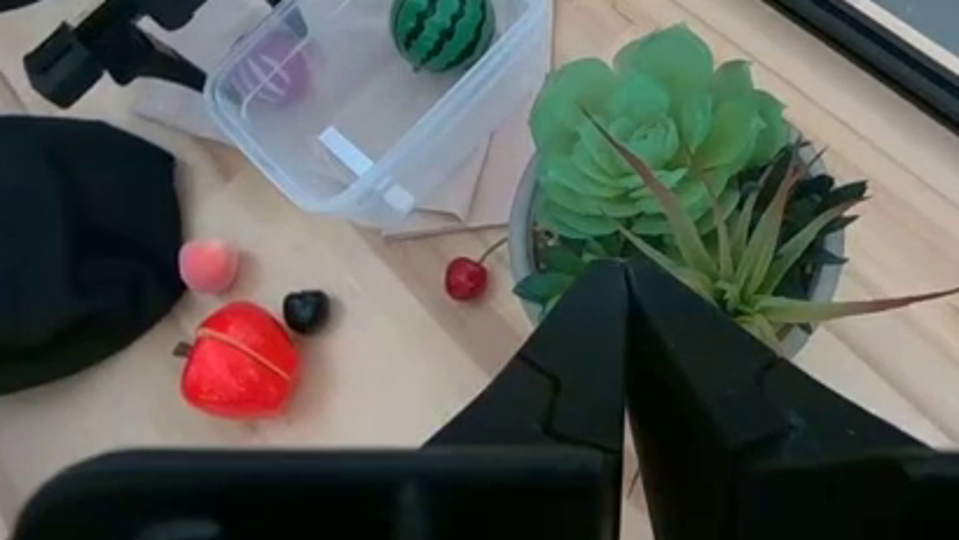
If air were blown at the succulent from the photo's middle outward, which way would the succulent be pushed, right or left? Right
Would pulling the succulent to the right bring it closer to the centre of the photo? No
